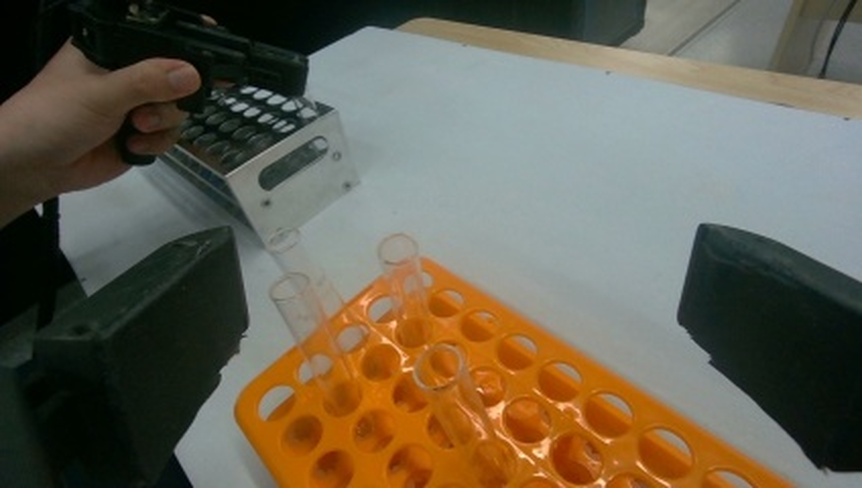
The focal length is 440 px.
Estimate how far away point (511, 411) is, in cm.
18.1
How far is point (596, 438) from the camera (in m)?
0.167
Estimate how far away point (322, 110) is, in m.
0.346
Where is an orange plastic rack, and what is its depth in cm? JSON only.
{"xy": [594, 436], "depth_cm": 16.8}
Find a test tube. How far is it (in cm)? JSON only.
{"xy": [291, 293], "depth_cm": 15.4}
